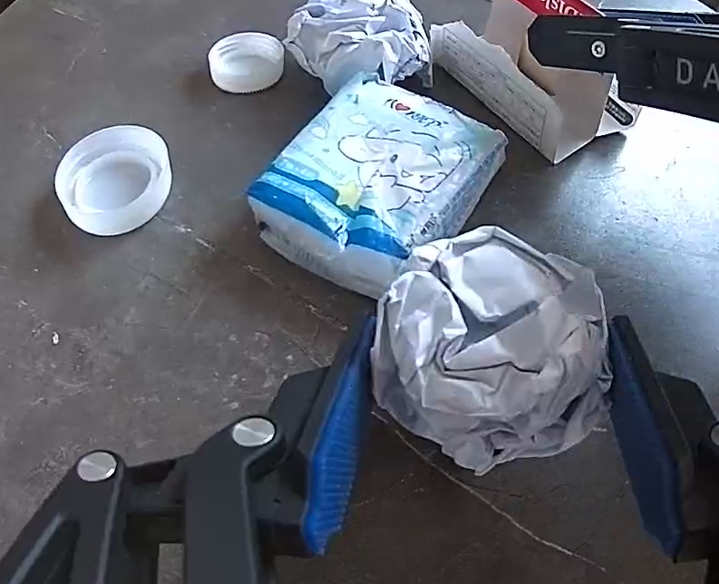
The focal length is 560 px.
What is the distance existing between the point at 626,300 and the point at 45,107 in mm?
229

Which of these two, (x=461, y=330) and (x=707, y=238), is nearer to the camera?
(x=461, y=330)

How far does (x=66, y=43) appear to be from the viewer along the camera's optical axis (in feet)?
0.72

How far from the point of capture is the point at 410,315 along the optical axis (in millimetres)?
103

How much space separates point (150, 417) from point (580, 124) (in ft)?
0.56

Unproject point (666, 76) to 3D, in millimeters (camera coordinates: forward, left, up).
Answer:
(92, -60, 42)

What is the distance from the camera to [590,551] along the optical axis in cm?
11.7

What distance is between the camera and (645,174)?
0.627 ft

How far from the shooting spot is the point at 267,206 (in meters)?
0.15

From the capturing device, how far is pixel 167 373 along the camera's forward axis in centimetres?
14.1

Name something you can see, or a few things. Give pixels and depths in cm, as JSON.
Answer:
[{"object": "blue-white tissue pack", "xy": [375, 184], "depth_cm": 15.5}, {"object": "crumpled grey-white paper ball", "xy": [490, 343], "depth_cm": 9.8}, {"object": "round grey marble table", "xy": [41, 308], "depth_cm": 14.7}]

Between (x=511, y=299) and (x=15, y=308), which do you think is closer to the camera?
(x=511, y=299)

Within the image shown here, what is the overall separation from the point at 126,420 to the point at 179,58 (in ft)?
0.51

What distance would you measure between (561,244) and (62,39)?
0.24 metres

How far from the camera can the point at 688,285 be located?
16.2cm

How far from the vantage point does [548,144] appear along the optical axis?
18.9 cm

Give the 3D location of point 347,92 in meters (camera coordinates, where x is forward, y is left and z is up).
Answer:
(0.174, 0.005, 0.064)

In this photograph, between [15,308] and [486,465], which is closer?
[486,465]
